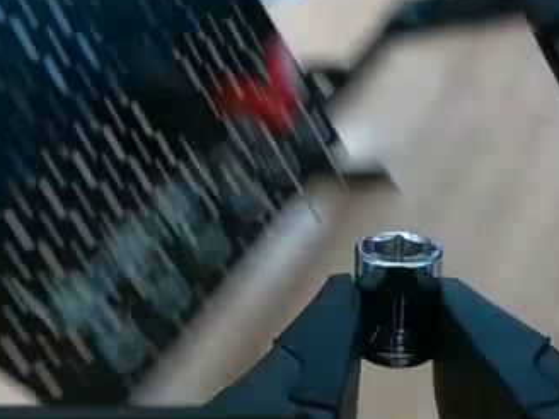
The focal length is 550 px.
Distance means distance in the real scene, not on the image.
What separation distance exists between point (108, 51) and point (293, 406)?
1.102ft

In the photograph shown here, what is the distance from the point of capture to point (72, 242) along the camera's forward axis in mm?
349

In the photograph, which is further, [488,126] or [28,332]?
[488,126]

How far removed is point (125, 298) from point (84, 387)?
60 mm

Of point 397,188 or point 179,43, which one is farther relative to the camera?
point 397,188

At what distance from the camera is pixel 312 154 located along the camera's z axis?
0.453 m

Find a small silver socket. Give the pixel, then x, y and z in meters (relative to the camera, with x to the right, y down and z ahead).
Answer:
(397, 292), at (0.020, 0.014, 0.093)

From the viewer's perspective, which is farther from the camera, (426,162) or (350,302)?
(426,162)

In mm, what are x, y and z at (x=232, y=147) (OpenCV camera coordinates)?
(-33, -45, 406)

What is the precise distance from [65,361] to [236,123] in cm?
19.2

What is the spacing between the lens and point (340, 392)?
62mm

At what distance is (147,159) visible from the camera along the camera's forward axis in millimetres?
372

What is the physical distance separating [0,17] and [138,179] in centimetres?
11.8

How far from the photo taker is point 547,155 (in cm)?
39.2

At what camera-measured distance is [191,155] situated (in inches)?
15.32

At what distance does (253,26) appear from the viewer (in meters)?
0.412

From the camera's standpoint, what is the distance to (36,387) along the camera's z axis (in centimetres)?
34.8

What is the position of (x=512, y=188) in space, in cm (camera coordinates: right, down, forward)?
(16.9, -1.6, 38.5)
